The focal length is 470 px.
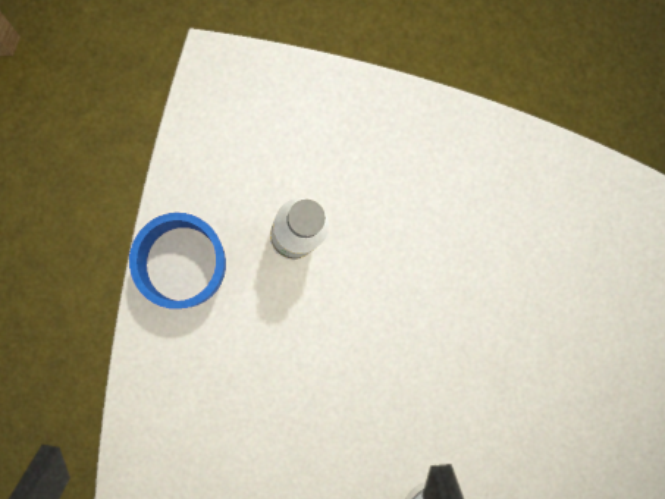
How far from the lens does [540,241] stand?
1.800ft

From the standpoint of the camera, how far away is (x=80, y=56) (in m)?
1.306

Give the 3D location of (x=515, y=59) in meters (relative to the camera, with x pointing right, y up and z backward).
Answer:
(0.692, 0.717, -1.592)

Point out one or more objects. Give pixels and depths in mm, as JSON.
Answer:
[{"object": "bottle", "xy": [298, 228], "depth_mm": 374}]

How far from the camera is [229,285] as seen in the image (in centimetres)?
47.6

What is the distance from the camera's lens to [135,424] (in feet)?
1.446

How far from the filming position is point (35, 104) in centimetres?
126.3

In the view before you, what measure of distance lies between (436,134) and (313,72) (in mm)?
159

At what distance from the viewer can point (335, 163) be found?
0.510m

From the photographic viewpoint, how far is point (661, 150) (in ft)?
5.584

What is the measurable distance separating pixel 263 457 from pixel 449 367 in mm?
228

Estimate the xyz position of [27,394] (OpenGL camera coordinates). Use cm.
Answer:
(-91.9, -42.6, -116.6)

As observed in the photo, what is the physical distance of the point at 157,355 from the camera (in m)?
0.454
